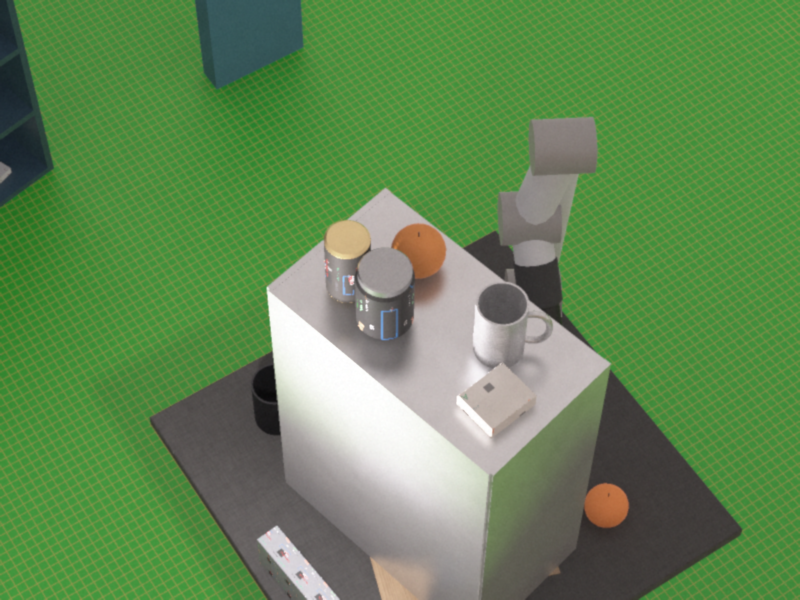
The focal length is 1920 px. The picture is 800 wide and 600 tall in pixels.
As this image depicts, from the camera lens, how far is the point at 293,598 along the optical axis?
3149 mm

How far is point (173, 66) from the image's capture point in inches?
192.38

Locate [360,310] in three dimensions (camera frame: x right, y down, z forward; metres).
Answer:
(-0.056, 0.015, 2.701)

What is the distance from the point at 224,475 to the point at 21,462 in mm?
1112

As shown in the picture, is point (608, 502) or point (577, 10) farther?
point (577, 10)

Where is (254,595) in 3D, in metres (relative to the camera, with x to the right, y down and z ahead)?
(-0.310, 0.630, 4.096)

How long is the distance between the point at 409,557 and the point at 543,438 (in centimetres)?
47.4

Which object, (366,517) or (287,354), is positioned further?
(366,517)

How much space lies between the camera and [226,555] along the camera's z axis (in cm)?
414.6

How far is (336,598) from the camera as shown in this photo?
3076 millimetres

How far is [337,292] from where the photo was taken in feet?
9.029

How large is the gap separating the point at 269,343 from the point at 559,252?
137.9 centimetres

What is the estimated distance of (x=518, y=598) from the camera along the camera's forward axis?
313.8 cm

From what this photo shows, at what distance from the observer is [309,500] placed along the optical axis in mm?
3257

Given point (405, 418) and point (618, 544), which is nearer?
point (405, 418)

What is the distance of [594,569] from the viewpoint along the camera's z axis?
3.204m

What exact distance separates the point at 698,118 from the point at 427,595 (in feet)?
6.714
